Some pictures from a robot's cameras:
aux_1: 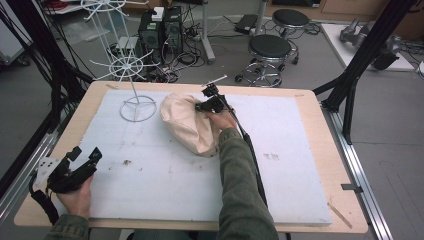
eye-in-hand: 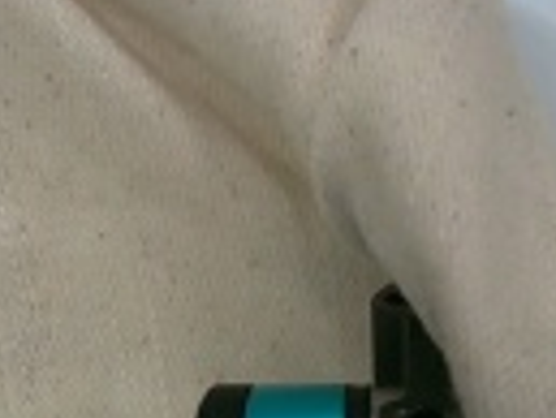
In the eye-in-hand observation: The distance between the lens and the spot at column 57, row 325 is 0.147 meters.
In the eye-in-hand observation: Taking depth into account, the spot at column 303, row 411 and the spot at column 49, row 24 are 0.088 meters apart.
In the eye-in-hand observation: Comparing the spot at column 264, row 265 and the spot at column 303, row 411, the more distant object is the spot at column 264, row 265.
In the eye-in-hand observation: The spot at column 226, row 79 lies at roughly 0.136 meters from the camera.
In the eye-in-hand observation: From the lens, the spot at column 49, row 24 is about 0.153 meters away.
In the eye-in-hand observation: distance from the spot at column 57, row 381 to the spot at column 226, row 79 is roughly 0.051 meters
